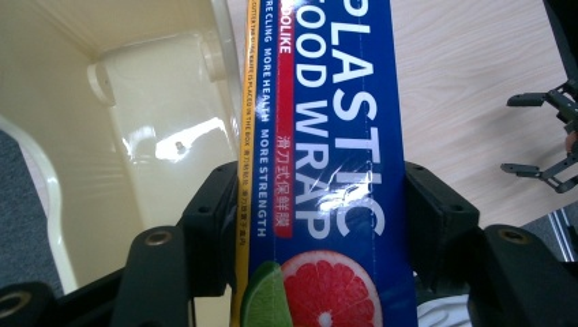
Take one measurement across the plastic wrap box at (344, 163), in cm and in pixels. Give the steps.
Actual size ≈ 5.2 cm
Opposite edges: (239, 163), (404, 163)
Size in the image = 404 − 239 = 165 px
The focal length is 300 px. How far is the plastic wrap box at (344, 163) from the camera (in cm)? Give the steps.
Distance = focal length × actual size ÷ size in the image = 300 × 5.2 ÷ 165 = 9.5 cm
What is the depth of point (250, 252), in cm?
8.3
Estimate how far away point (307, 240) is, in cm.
8.5
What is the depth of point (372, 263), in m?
0.085
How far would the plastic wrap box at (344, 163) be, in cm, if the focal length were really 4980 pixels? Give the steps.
Distance = focal length × actual size ÷ size in the image = 4980 × 5.2 ÷ 165 = 156.9 cm
